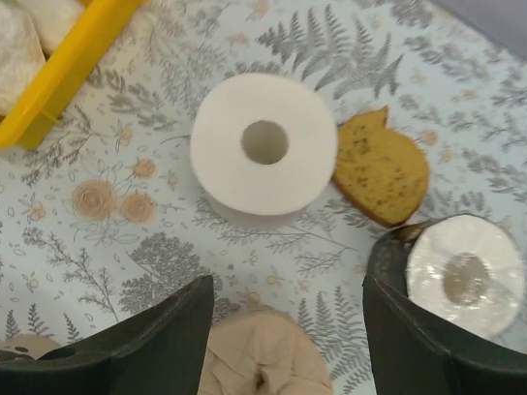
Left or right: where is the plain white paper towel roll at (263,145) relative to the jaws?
Left
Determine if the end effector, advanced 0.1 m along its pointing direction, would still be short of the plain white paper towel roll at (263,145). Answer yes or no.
Yes
